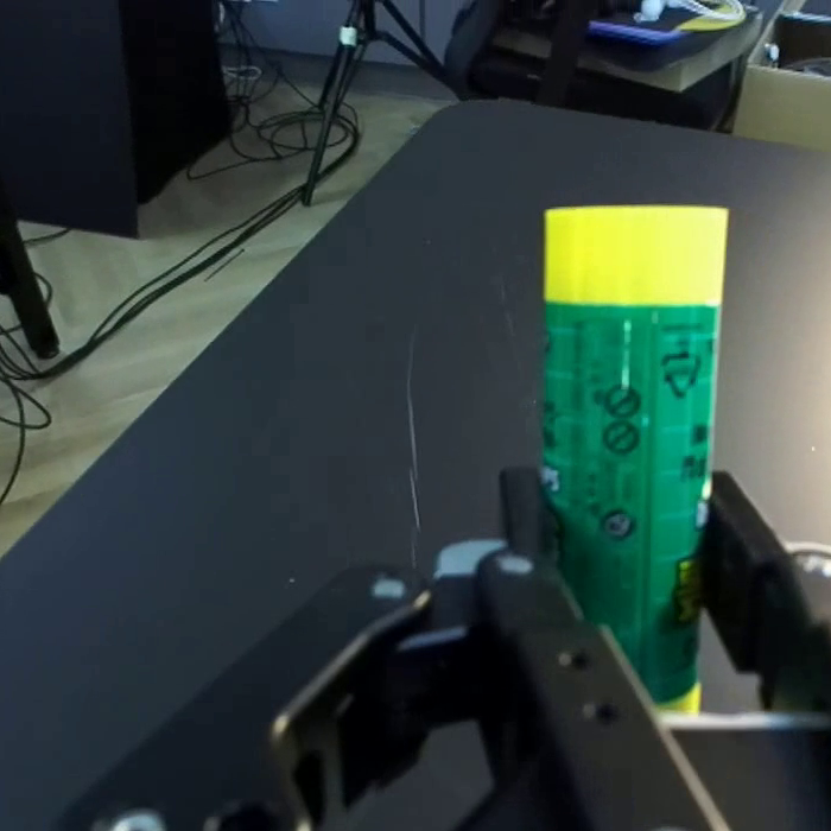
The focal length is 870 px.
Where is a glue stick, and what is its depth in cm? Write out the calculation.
Location: (632, 257)
Opposite edges: (544, 456), (709, 459)
Size in the image = √((709 - 544)² + (459 - 456)²) = 165 px
Actual size ≈ 2.8 cm
Depth = focal length · actual size / size in the image = 870 · 2.8 / 165 = 14.8 cm
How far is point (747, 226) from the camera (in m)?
0.631
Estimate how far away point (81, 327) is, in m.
1.874
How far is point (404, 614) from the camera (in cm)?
11.5
